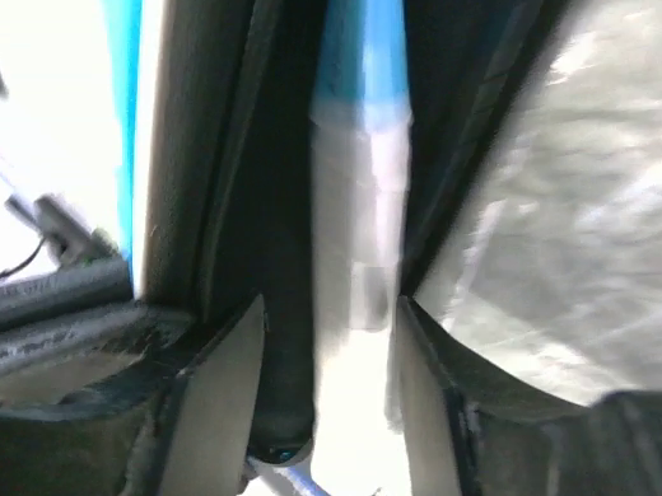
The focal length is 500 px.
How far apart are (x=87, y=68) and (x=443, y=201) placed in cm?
21.7

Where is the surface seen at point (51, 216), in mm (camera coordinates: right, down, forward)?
(-231, -26, 417)

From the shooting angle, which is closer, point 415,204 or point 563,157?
point 563,157

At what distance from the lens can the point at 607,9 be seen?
0.097 metres

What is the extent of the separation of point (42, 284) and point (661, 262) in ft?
0.431

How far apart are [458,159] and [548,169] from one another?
0.078 feet

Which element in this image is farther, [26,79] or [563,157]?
[26,79]

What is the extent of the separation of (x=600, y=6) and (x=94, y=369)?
0.122 meters

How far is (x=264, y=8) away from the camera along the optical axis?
0.253 ft

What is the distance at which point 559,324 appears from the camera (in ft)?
0.458

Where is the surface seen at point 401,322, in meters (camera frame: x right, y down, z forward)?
(0.019, 0.020, 0.132)

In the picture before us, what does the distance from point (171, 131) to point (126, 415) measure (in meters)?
0.042

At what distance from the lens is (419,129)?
5.33 inches

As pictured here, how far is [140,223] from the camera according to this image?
8.3 centimetres

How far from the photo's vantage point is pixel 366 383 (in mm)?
158

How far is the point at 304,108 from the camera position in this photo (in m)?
0.112

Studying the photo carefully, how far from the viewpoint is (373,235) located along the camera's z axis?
0.414ft

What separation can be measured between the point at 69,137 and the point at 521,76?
1.014ft

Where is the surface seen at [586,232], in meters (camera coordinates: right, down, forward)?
(0.063, -0.004, 0.122)

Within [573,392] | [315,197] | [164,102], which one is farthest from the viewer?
[573,392]

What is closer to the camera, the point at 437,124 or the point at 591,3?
the point at 591,3

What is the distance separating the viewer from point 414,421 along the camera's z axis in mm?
109

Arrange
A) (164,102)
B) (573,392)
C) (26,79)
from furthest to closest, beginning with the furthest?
(26,79)
(573,392)
(164,102)
